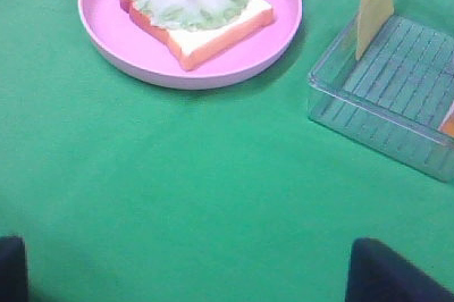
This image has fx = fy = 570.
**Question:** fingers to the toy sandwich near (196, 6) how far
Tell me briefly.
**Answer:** The straight-line distance between the gripper tips and the toy sandwich near (196, 6) is 0.419 m.

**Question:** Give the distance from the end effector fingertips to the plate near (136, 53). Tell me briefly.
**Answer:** Right now, the plate near (136, 53) is 0.398 m from the gripper tips.

